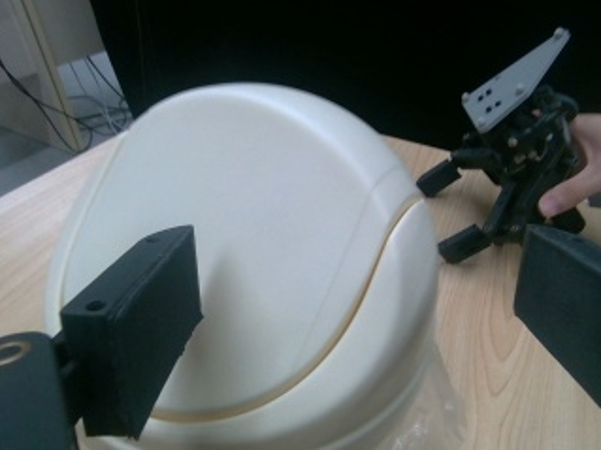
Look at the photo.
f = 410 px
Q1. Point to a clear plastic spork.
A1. I'd need a view that shows the clear plastic spork, and this one doesn't.

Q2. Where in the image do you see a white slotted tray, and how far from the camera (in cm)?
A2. I don't see a white slotted tray.

